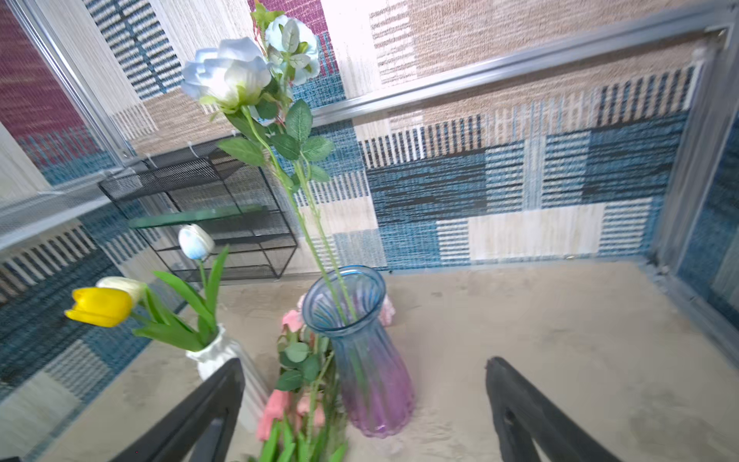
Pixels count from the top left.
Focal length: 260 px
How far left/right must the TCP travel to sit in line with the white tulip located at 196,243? 227 mm to the left
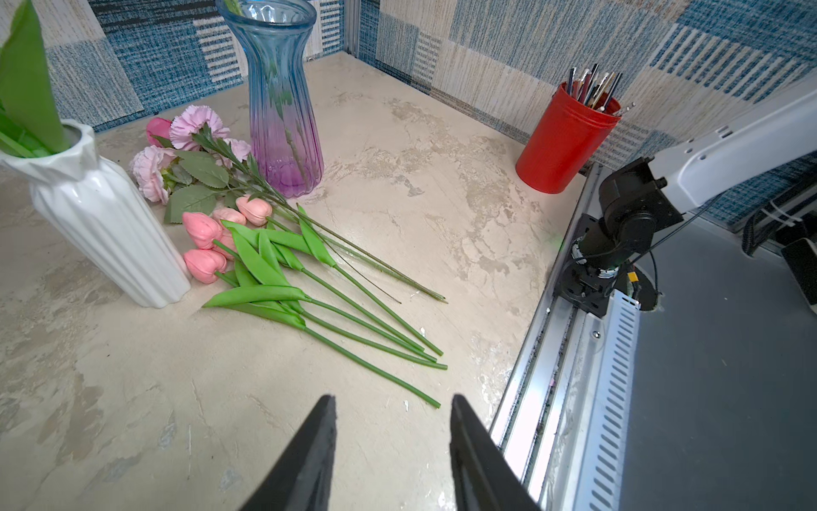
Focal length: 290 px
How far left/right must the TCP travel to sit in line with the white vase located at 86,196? 227 mm to the left
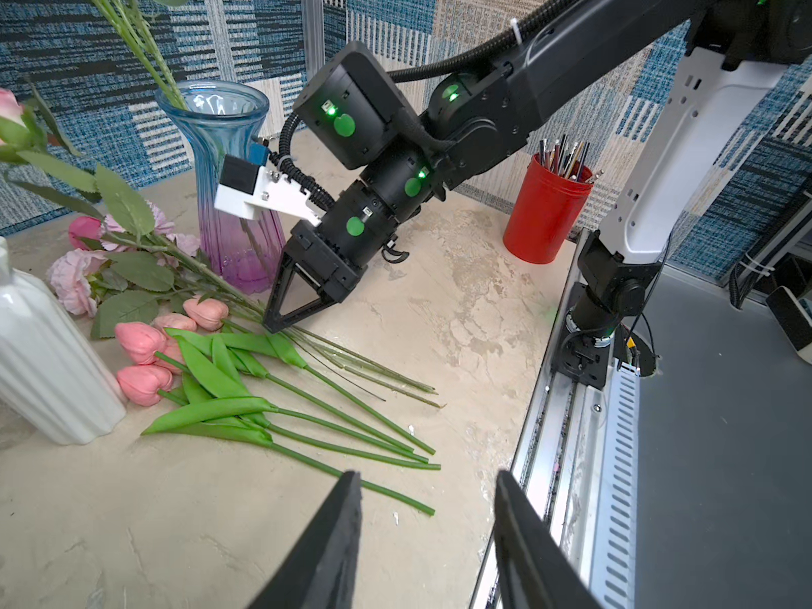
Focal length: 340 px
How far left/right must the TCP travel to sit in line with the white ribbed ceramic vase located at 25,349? 280 mm to the left
